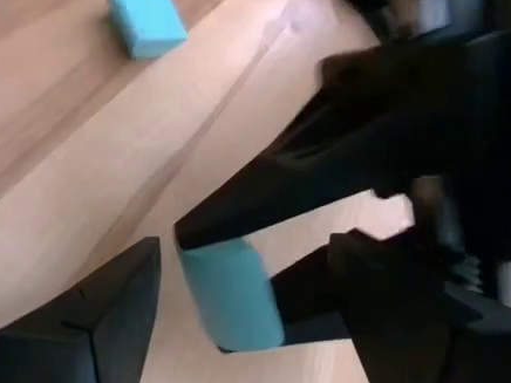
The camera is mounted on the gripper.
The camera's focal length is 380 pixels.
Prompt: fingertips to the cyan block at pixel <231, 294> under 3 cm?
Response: yes

